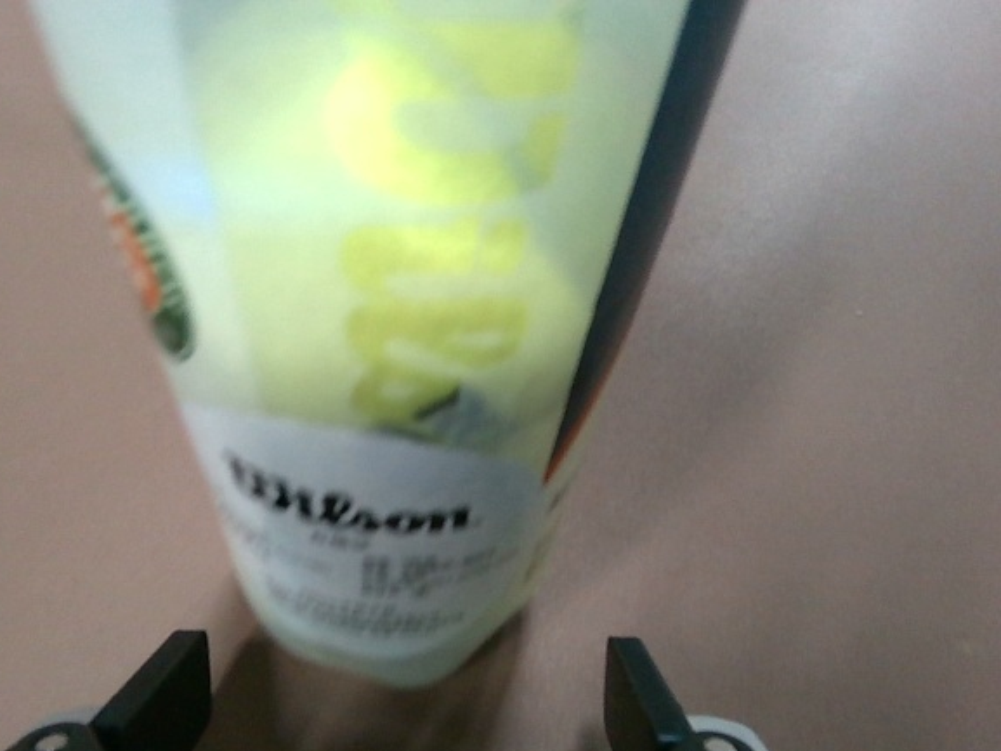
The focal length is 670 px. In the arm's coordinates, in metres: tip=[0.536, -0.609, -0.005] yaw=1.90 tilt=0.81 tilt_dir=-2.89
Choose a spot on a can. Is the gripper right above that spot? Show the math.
Can: at (361, 503)
Going straight down, the gripper lands at: (409, 677)
Offset right in the image ~ -0.008 m
Offset up in the image ~ -0.010 m (measured in the arm's xy plane; from this camera angle, the point appears above the landing spot)
Image right, in the arm's axes = (cos(yaw), sin(yaw)) = (cos(1.90), sin(1.90)) = (-0.323, 0.946)
Image up, in the arm's axes = (-sin(yaw), cos(yaw)) = (-0.946, -0.323)
Move = offset right * image right + offset up * image up = -0.008 * (-0.323, 0.946) + (-0.010) * (-0.946, -0.323) = (0.012, -0.004) m
New position = tip + move = (0.536, -0.609) + (0.012, -0.004) = (0.548, -0.613) m
Length of the move = sqrt(0.012**2 + (-0.004)**2) = 0.013 m
Lined up (within 0.02 m)? 0.013 < 0.02, so yes
